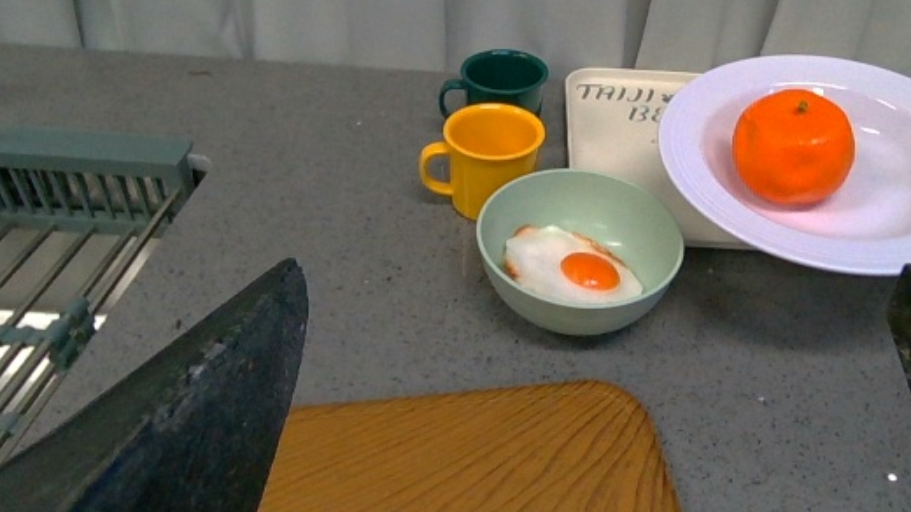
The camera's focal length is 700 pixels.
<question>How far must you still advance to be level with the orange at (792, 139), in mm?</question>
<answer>291</answer>
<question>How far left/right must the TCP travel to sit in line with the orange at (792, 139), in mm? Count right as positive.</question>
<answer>150</answer>
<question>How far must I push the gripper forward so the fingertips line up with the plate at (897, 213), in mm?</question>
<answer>268</answer>
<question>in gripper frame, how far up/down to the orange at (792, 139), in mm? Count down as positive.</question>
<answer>134</answer>
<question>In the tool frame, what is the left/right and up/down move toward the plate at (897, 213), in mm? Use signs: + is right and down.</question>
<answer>(214, 172)</answer>
